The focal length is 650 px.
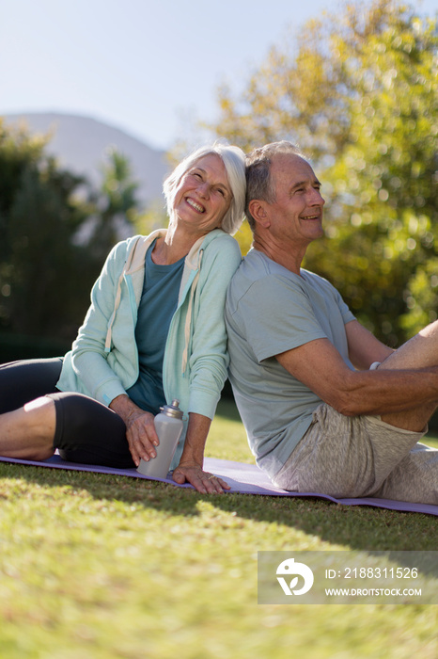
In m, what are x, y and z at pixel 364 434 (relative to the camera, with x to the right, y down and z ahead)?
(0.66, 0.48, 2.99)

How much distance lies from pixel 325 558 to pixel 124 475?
4.42 ft

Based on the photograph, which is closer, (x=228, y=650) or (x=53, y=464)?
(x=228, y=650)

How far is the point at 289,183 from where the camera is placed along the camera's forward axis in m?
3.44

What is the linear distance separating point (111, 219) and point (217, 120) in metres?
8.22

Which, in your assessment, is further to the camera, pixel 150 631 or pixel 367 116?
pixel 367 116

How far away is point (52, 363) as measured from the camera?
3.83 meters

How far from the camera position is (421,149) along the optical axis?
11.1m

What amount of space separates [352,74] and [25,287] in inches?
519

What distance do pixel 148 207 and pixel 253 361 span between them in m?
30.9

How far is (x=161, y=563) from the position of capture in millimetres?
1778

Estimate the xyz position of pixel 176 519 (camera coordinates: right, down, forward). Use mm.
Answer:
(-150, 663, 2293)

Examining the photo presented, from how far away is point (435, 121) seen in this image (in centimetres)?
1030

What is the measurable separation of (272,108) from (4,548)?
857 inches

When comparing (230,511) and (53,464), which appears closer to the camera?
(230,511)

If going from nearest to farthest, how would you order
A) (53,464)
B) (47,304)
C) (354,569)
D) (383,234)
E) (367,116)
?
1. (354,569)
2. (53,464)
3. (367,116)
4. (383,234)
5. (47,304)

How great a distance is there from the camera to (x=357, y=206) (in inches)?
663

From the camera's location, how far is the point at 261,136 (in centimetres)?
2205

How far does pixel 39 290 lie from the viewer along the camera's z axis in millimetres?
23203

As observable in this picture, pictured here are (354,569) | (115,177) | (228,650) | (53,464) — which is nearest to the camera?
(228,650)

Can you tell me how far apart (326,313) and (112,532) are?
6.29ft

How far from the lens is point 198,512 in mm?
2461

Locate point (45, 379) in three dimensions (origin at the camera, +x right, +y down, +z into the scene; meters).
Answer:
(-0.98, 0.28, 3.71)
